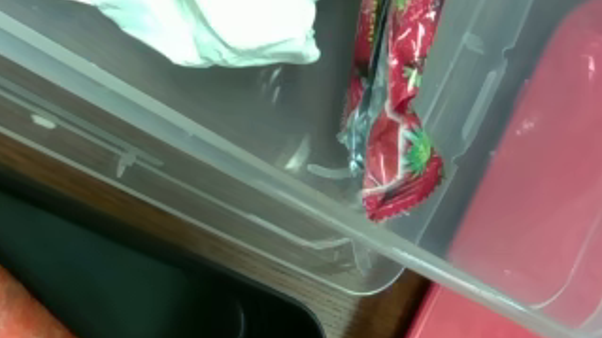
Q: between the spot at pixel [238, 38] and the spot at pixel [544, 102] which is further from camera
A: I'd go with the spot at pixel [544, 102].
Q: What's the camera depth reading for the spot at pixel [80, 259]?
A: Around 18.8 centimeters.
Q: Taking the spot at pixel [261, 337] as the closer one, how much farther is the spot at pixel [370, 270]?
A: Around 3.3 centimeters, I think.
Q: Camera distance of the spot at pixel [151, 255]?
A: I'd estimate 19.8 centimeters.
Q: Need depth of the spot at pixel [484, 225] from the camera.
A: The spot at pixel [484, 225] sits about 27.8 centimeters away.
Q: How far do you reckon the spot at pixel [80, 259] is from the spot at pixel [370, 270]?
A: Roughly 11.3 centimeters in a straight line.
